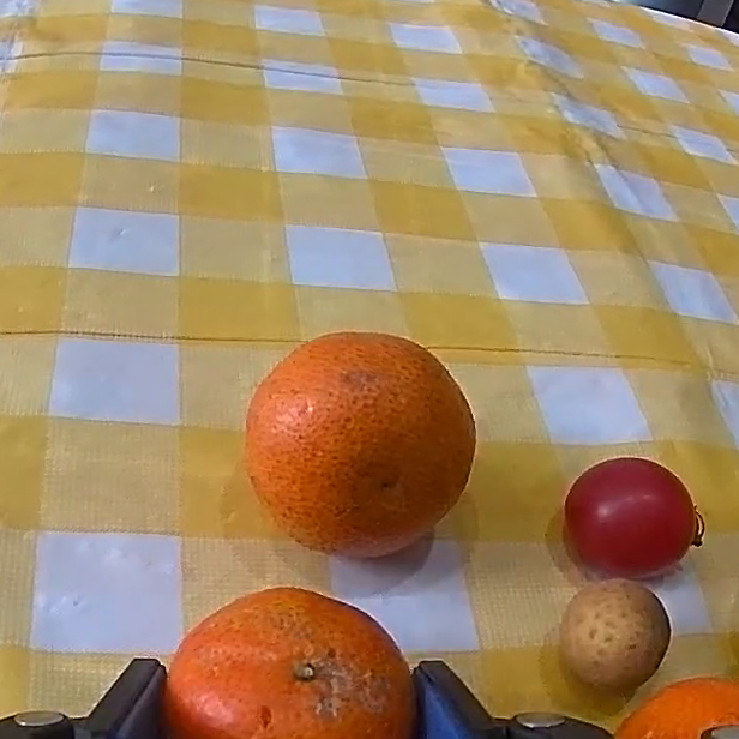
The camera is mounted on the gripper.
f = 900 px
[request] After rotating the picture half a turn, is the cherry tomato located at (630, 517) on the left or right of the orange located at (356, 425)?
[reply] Left
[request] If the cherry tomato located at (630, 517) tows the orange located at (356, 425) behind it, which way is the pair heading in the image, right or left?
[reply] Right
